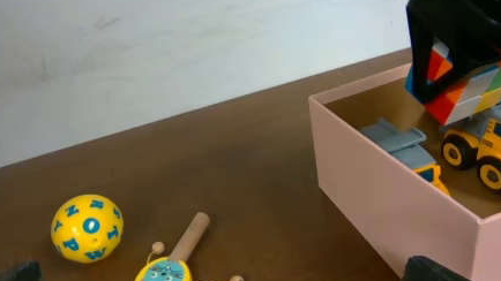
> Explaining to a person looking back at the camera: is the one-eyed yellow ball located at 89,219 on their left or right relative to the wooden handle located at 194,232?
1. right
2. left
1.
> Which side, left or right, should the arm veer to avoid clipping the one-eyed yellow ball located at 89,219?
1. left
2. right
2.
